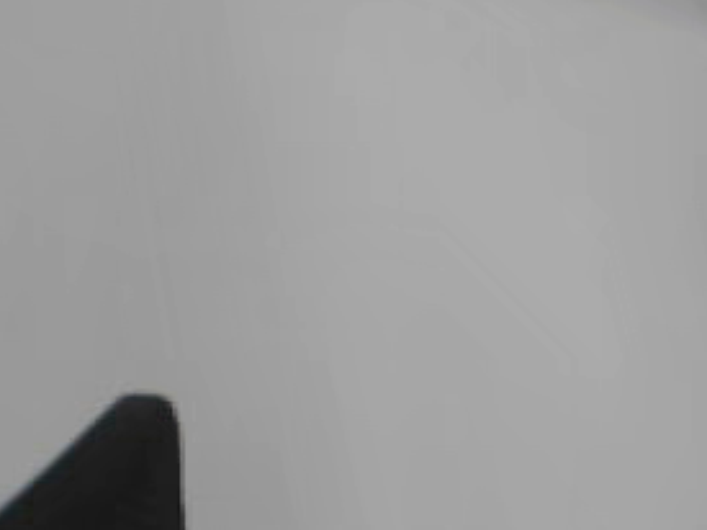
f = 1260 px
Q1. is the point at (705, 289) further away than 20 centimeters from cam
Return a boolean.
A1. True

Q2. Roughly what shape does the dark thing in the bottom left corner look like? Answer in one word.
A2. Triangular

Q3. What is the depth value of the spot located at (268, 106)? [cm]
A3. 50.1 centimeters

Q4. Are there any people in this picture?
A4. No, nobody is visible.

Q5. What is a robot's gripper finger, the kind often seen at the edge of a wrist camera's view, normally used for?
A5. Grasping and holding objects

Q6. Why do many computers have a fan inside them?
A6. The fan moves air over hot parts such as the processor to keep them from overheating.

